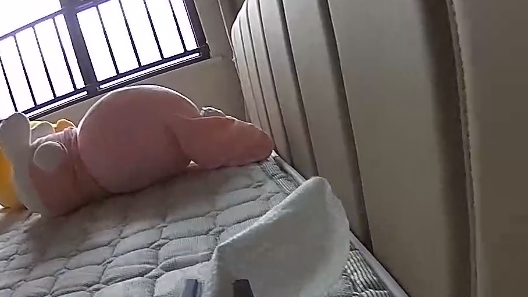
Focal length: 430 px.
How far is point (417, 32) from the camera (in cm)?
19.0
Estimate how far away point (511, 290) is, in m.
0.15
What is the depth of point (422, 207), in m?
0.24
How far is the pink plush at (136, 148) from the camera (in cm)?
80.8
